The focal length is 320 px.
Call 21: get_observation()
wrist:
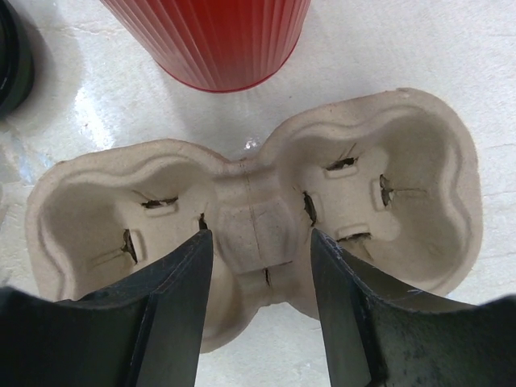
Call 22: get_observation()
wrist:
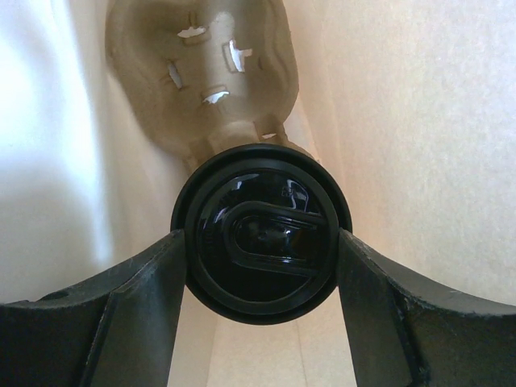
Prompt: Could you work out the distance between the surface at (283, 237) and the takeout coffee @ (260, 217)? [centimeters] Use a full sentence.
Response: Measured in 3D, the distance from the surface at (283, 237) to the takeout coffee @ (260, 217) is 1.4 centimeters.

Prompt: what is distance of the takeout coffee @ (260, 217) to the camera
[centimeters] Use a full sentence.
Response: The estimated depth of the takeout coffee @ (260, 217) from the camera is 14.3 centimeters.

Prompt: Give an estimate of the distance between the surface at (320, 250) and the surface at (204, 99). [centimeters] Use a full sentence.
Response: The direct distance between the surface at (320, 250) and the surface at (204, 99) works out to 9.9 centimeters.

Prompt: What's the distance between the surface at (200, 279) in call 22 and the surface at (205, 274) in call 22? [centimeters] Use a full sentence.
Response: The actual distance between the surface at (200, 279) in call 22 and the surface at (205, 274) in call 22 is close to 0.3 centimeters.

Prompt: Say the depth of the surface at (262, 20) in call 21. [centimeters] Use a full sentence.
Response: The distance between the camera and the surface at (262, 20) in call 21 comes out to 11.8 centimeters.

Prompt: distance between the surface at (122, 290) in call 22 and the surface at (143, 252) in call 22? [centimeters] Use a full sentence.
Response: The segment joining the surface at (122, 290) in call 22 and the surface at (143, 252) in call 22 has a length of 3.3 centimeters.

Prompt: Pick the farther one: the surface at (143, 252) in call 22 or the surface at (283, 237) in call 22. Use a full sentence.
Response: Of the surface at (143, 252) in call 22 and the surface at (283, 237) in call 22, the one with the larger depth is the surface at (283, 237) in call 22.

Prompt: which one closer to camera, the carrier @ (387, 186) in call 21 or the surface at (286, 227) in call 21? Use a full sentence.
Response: Of the carrier @ (387, 186) in call 21 and the surface at (286, 227) in call 21, the shallower in depth is the surface at (286, 227) in call 21.

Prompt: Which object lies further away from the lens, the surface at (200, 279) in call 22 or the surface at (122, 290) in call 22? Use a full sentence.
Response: Between the surface at (200, 279) in call 22 and the surface at (122, 290) in call 22, the more distant from the lens is the surface at (200, 279) in call 22.

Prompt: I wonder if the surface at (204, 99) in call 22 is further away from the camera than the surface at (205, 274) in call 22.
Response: yes

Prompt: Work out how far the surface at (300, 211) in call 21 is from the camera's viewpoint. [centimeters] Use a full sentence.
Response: The surface at (300, 211) in call 21 appears at a camera distance of 17.4 centimeters.

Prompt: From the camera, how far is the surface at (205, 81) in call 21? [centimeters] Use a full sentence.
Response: The distance between the lens and the surface at (205, 81) in call 21 is 17.8 centimeters.

